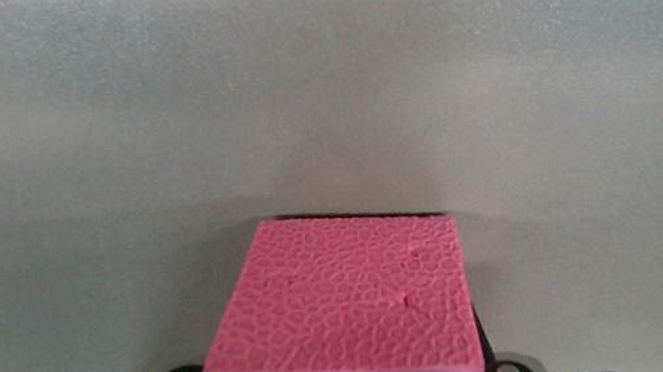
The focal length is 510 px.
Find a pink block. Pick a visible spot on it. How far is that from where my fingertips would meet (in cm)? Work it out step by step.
Where the fingertips would meet: at (359, 323), depth ≈ 16.4 cm
Pink block: at (346, 347), depth ≈ 10.4 cm
Forward = object depth − fingertip depth = 10.4 − 16.4 = -6.0 cm
Right of the fingertips ≈ 0.1 cm
Down from the fingertips ≈ -1.7 cm
Total distance = √(forward² + right² + down²) = √((-6.0)² + 0.1² + (-1.7)²) = 6.2 cm
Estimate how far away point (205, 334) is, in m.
0.175
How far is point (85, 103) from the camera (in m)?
0.152
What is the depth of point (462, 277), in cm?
12.8
